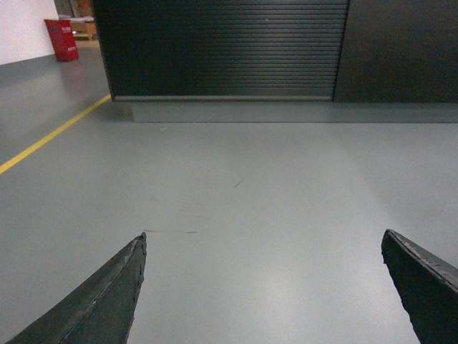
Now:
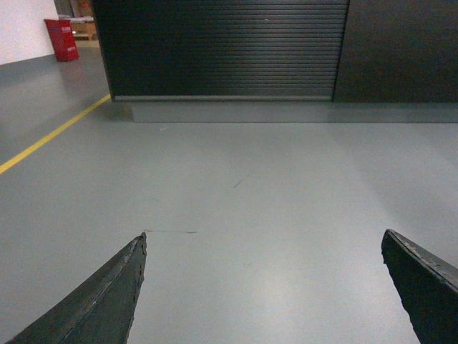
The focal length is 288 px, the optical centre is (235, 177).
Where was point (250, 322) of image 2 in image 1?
[249, 321]
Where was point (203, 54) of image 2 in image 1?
[203, 54]
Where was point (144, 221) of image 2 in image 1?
[144, 221]
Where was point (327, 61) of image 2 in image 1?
[327, 61]
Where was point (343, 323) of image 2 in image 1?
[343, 323]
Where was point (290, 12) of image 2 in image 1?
[291, 12]
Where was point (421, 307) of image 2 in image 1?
on the gripper
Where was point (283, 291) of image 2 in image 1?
[283, 291]
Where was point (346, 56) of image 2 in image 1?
[346, 57]
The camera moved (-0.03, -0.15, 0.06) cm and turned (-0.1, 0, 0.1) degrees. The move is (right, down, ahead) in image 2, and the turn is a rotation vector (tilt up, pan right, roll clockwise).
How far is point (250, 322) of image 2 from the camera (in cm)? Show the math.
In image 1: (249, 321)
Lens distortion: small
Without the rotation = (249, 321) rotated by (0.1, 0, -0.1) degrees = (249, 320)
Parallax in y = 320 - 322 = -2 px, too small to triangulate
Estimated depth ~ 70.7 cm
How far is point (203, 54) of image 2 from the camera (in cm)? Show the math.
In image 1: (203, 54)
Lens distortion: small
Without the rotation = (203, 54) rotated by (0.1, 0, -0.1) degrees = (203, 53)
Parallax in y = 53 - 54 = -1 px, too small to triangulate
Estimated depth ~ 161.3 cm
